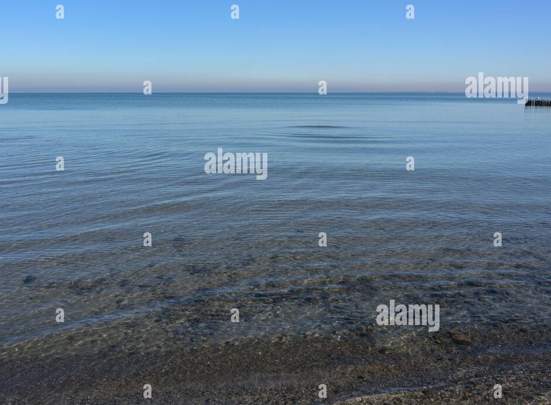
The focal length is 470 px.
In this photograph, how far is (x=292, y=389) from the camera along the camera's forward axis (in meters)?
7.09

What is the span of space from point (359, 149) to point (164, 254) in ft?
89.5

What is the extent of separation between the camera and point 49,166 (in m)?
26.4

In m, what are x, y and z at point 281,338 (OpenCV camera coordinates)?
(0.10, 2.45, 8.58)

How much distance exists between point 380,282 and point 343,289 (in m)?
1.00

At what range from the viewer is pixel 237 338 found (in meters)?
8.52

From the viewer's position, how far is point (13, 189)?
786 inches

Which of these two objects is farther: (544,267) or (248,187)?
(248,187)

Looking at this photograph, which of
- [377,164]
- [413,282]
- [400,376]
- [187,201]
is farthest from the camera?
[377,164]

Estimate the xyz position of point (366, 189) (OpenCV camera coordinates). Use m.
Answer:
(4.03, -0.57, 21.57)

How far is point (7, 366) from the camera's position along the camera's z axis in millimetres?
7346

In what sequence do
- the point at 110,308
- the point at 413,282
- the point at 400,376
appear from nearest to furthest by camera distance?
the point at 400,376 → the point at 110,308 → the point at 413,282

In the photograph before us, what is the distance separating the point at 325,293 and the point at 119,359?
466cm

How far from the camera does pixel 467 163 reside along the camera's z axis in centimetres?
3018

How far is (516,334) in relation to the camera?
354 inches

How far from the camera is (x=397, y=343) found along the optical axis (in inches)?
338

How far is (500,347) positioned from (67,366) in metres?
7.30

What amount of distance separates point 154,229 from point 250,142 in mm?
28064

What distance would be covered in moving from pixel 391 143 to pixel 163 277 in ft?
112

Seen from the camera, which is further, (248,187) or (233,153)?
(233,153)

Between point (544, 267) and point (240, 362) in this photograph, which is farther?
point (544, 267)

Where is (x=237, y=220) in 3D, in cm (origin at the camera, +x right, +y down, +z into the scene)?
(-133, 61, 1620)

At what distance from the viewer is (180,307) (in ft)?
31.7
